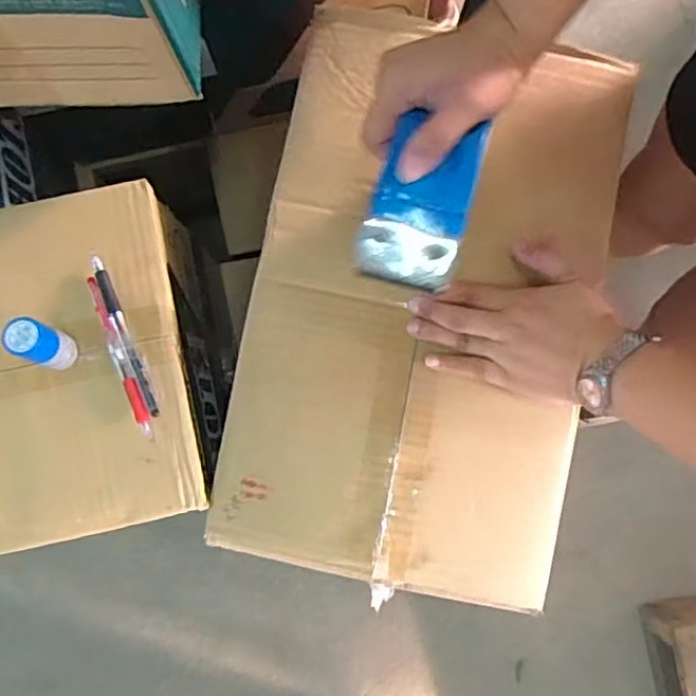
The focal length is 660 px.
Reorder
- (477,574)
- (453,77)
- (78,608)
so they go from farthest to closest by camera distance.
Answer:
(78,608) → (477,574) → (453,77)

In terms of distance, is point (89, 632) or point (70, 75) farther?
point (89, 632)

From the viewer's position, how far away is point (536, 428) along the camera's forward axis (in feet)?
1.648

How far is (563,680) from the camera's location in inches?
45.60

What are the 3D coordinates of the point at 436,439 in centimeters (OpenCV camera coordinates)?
(6.7, 7.0, 50.1)

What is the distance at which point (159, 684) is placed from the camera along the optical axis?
3.795 ft

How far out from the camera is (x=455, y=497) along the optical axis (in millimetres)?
496

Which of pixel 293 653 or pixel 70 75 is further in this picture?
pixel 293 653

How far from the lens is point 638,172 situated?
2.602 feet

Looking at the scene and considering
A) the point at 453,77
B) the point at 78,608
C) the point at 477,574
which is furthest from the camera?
the point at 78,608

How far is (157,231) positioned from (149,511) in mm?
221

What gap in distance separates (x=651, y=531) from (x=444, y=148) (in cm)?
103.0

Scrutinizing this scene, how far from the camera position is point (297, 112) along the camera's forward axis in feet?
1.735

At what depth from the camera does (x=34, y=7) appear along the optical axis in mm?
416

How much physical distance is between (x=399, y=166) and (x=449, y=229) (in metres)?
0.048

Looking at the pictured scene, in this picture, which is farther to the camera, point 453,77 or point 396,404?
point 396,404

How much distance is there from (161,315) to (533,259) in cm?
29.2

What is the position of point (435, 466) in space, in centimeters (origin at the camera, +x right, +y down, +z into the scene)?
(6.6, 9.0, 49.8)

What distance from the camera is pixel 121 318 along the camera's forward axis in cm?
50.8

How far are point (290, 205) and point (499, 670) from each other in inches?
38.98

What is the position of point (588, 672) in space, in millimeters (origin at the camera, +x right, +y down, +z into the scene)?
(425, 572, 1163)

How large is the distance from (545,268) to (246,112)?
1.509 ft

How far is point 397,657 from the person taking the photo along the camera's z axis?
1171 mm
